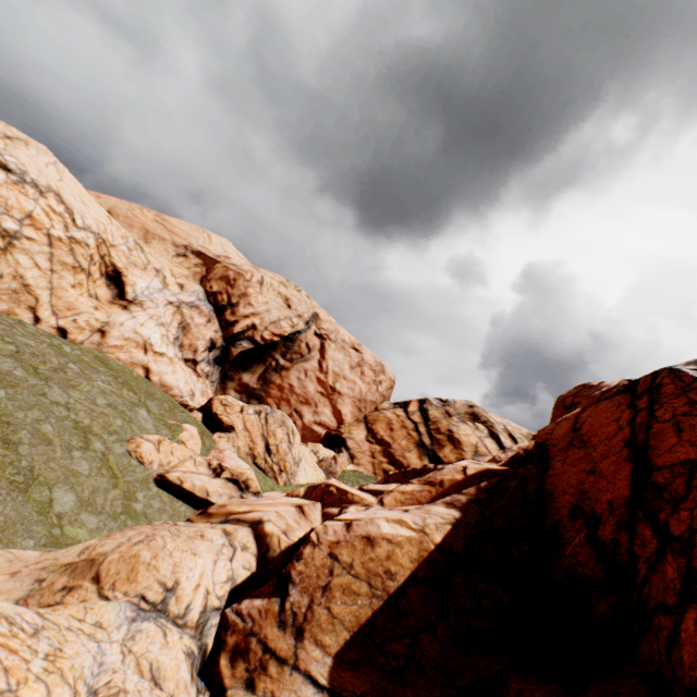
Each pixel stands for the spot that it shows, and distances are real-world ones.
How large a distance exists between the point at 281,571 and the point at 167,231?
41.9 metres

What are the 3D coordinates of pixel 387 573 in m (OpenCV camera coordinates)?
(1.25, 7.28, 11.29)

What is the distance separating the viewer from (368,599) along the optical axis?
10688mm

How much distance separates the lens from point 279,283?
42.5 metres

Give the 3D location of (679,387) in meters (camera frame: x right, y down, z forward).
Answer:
(11.95, 1.40, 12.60)

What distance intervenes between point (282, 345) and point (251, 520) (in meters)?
27.6

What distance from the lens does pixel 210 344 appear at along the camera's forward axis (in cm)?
3497

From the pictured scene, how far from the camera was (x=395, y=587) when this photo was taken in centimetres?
1114

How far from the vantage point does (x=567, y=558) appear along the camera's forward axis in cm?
1225

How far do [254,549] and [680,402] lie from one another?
16.5 meters

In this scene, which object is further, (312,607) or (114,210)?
(114,210)

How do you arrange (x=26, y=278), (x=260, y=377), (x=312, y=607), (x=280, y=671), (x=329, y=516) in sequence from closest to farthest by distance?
(x=280, y=671) → (x=312, y=607) → (x=329, y=516) → (x=26, y=278) → (x=260, y=377)

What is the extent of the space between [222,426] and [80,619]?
1841 cm

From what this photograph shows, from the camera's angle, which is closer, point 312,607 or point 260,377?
point 312,607

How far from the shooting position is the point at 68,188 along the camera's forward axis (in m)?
25.7

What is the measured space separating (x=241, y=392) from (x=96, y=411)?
21.1m

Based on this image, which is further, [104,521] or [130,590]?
[104,521]

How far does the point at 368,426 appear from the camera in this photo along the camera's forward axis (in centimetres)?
4188

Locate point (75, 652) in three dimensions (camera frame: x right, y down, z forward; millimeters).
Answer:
(-5168, 5766, 6602)

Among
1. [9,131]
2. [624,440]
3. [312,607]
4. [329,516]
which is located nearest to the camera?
[312,607]

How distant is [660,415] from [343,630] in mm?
12918

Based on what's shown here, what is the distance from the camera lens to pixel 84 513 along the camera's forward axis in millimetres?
12938

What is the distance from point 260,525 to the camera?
48.8 ft
